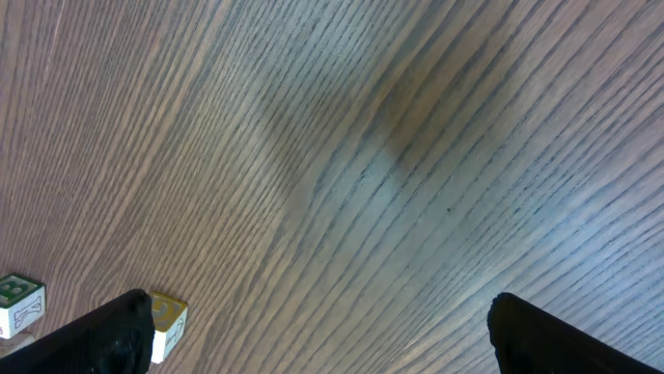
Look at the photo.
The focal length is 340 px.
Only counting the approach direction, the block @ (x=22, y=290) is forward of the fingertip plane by 12.7 cm.
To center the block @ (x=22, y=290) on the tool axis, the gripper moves 23.8 cm to the left and 10.9 cm down.
